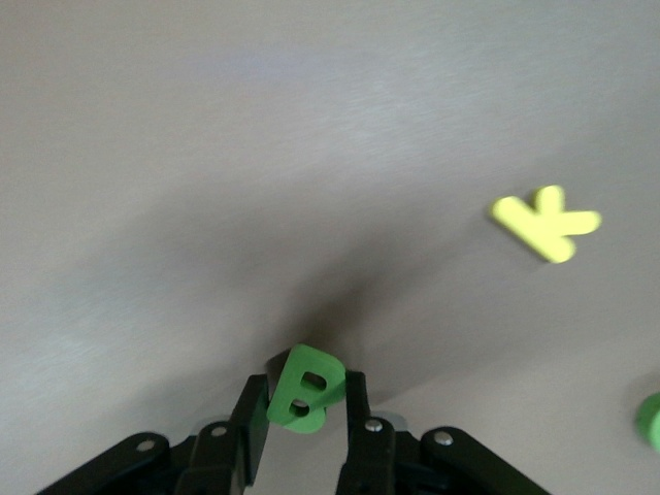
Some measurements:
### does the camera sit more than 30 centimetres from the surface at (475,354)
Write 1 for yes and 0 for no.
0

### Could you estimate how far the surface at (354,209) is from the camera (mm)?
151 millimetres

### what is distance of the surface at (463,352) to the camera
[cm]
15.8 centimetres

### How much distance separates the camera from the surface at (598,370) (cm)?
15.8 centimetres

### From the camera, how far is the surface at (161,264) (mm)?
156 millimetres

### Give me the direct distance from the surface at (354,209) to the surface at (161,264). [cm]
7.8 centimetres

